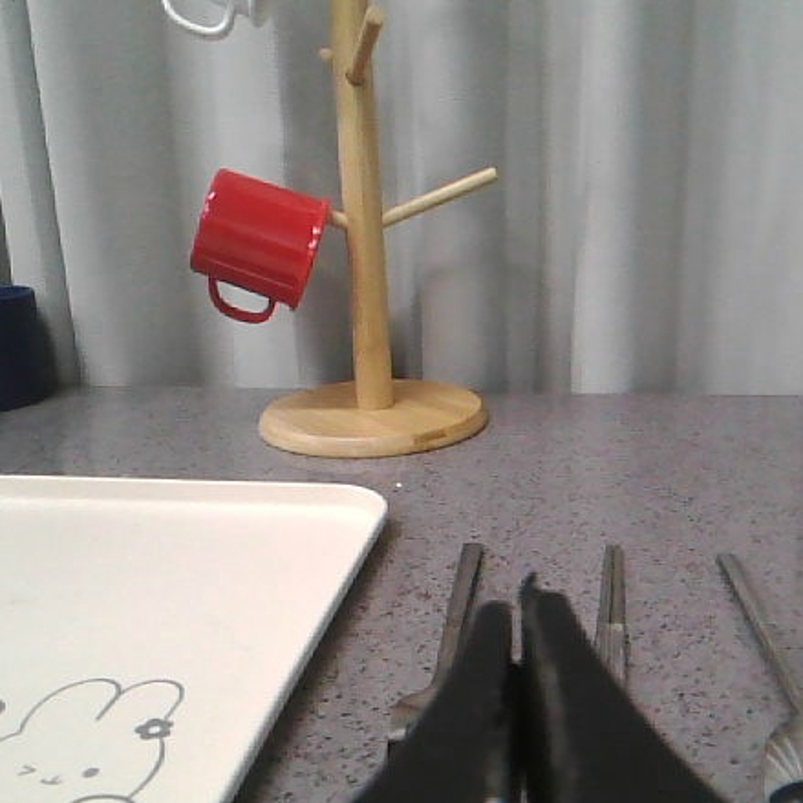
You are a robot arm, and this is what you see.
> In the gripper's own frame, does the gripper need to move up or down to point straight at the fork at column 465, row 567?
You'd move down.
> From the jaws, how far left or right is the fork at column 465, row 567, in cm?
That's 2.3 centimeters left.
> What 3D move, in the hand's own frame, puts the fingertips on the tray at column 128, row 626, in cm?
Go 15.1 centimeters left, 12.8 centimeters down and 20.2 centimeters forward.
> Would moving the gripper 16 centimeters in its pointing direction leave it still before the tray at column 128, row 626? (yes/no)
Yes.
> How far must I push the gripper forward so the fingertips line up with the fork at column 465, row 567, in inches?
Approximately 10.0 inches.
